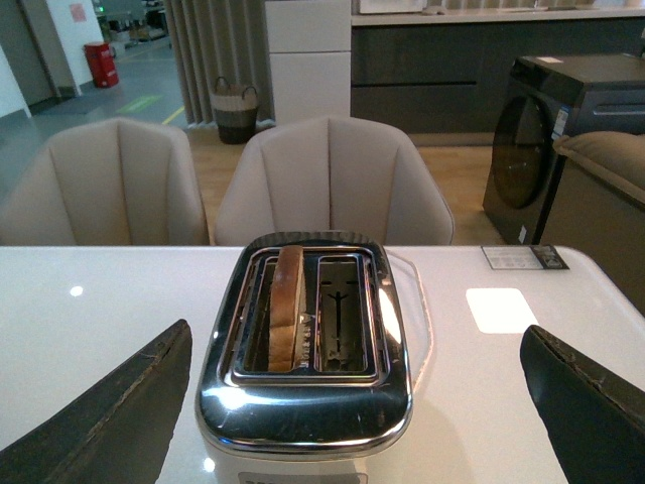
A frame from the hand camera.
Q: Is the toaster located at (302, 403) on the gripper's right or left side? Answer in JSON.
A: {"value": "left"}
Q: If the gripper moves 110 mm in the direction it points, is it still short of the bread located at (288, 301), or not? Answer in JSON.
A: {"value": true}
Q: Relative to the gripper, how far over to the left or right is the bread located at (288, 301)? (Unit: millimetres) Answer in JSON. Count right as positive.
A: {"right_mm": -34}
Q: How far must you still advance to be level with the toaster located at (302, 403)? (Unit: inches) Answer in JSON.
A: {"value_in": 4.0}
